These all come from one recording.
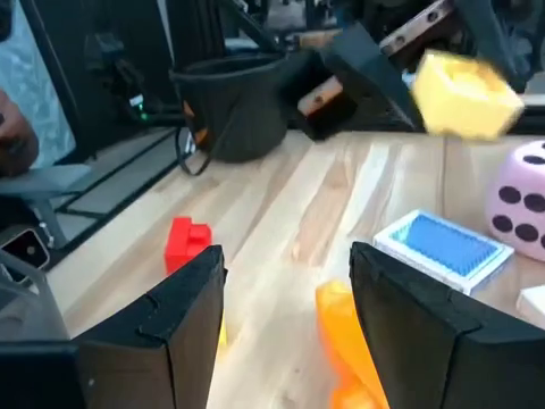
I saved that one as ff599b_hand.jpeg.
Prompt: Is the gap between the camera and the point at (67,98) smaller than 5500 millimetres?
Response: yep

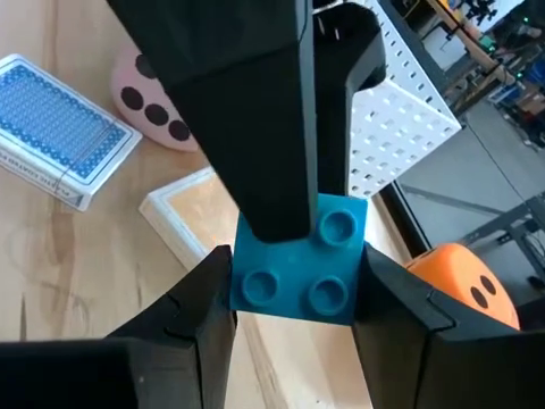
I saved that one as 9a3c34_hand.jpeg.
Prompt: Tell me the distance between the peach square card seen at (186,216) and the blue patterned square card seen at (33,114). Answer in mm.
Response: 105

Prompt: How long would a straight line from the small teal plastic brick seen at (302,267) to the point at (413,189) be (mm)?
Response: 2642

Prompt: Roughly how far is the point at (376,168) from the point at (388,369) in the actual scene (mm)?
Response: 308

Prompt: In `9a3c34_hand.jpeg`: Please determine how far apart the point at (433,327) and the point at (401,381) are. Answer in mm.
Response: 16

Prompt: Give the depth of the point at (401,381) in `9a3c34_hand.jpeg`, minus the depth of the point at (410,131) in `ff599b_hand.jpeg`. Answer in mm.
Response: -508

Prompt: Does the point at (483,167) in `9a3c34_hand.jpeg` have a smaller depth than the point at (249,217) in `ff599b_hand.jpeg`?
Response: nope

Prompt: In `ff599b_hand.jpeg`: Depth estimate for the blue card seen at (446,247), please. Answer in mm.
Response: 319

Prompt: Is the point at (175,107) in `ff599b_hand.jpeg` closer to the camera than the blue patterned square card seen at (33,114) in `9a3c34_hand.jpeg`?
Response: nope

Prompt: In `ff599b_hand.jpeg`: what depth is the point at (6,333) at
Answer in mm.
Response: 267

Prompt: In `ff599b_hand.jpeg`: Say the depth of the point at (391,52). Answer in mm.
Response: 222

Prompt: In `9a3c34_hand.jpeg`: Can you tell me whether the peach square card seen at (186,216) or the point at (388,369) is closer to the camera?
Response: point at (388,369)

